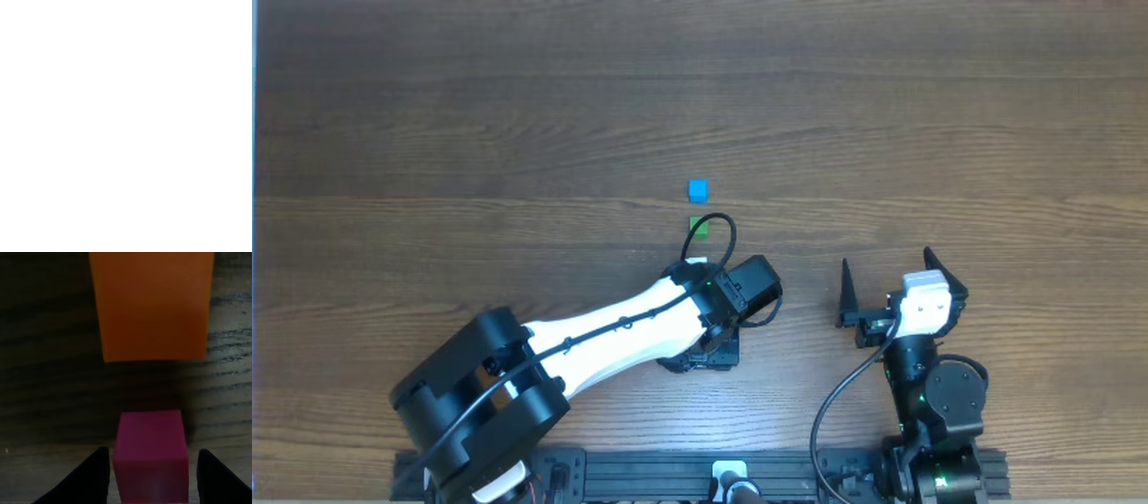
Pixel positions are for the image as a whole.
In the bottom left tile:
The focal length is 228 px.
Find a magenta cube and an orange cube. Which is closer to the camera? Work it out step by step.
Magenta cube: pixel (150, 451), depth ≈ 7.7 cm
Orange cube: pixel (150, 304), depth ≈ 4.9 cm
Comparison: 4.9 < 7.7
Answer: orange cube
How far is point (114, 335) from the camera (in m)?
0.053
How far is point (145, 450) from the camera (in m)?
0.078
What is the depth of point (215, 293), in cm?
7.5
